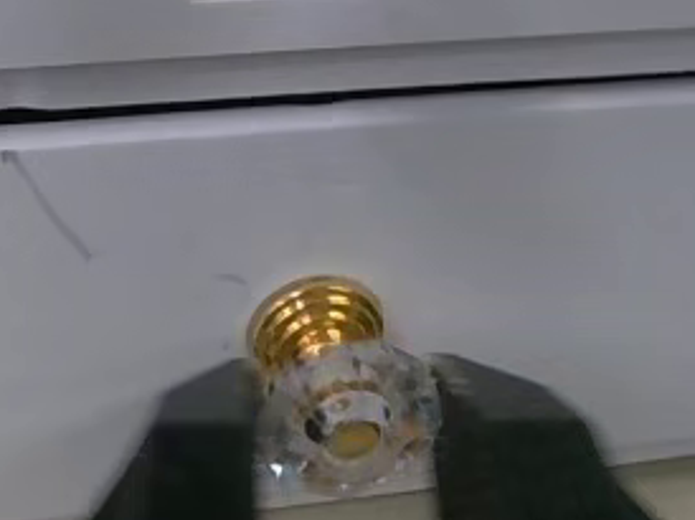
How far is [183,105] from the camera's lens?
3.44 inches

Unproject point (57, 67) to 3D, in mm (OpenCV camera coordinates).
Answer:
(-24, -16, 81)

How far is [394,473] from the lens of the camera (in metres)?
0.102

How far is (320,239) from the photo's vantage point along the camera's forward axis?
0.307 ft

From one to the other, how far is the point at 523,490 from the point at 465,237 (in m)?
0.030

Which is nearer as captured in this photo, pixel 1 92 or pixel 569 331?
pixel 1 92

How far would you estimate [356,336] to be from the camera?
9.4 cm

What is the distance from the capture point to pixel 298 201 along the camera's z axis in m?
0.091

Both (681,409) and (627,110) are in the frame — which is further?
(681,409)

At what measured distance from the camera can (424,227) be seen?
96 mm

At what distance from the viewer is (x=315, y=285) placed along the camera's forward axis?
3.74 inches

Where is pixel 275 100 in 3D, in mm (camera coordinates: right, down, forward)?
(-7, -14, 89)

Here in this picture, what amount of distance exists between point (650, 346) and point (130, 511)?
0.211 feet

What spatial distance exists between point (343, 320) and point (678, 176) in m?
0.036

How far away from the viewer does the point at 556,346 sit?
108 millimetres

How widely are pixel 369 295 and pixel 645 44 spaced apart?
33 mm

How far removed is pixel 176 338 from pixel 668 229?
0.051 m

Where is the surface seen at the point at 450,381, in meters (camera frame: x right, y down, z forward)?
(0.009, 0.011, 0.093)

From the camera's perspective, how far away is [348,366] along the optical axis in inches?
3.57

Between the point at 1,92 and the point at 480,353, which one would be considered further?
the point at 480,353

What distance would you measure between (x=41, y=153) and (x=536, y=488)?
4.8cm
